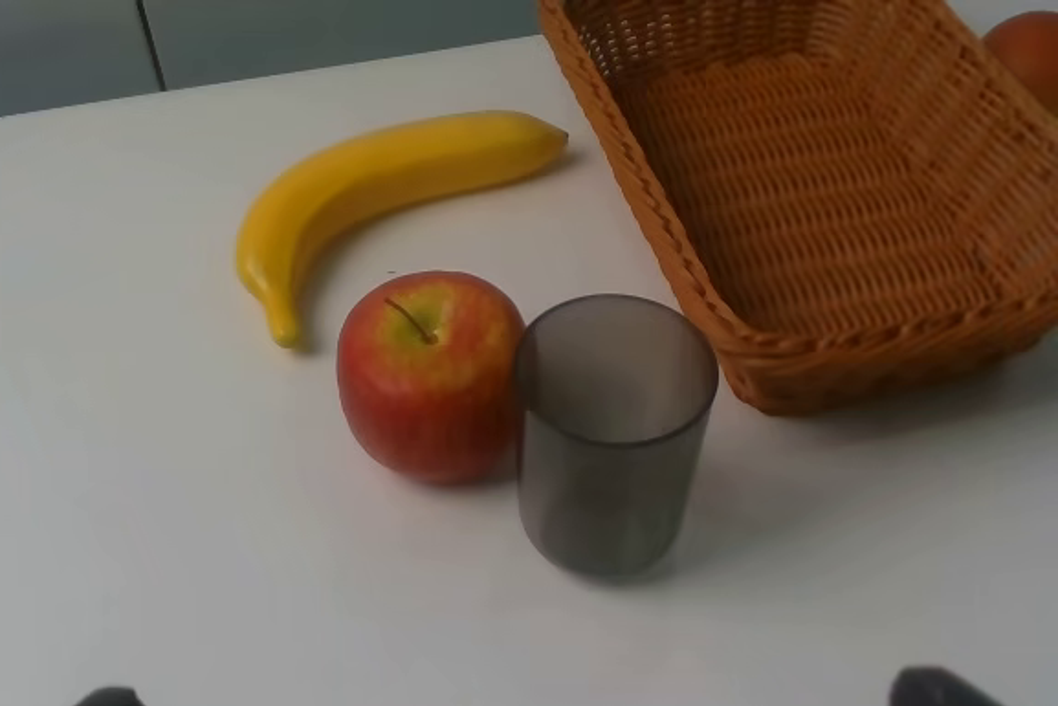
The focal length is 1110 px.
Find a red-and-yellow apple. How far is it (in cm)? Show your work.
Location: (428, 373)
Edges: (418, 481), (436, 271)
Size in pixels = √((436 - 418)² + (481 - 271)²) = 211 px
True size ≈ 8.3 cm
Distance = focal length · true size / size in pixels = 1110 · 8.3 / 211 = 43.7 cm
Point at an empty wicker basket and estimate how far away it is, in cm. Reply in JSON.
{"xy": [873, 340], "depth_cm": 41.5}
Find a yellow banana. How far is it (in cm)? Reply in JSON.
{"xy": [380, 184], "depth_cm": 54.1}
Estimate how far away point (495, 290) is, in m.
0.44
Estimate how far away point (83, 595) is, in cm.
42.7
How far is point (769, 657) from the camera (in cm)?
41.2
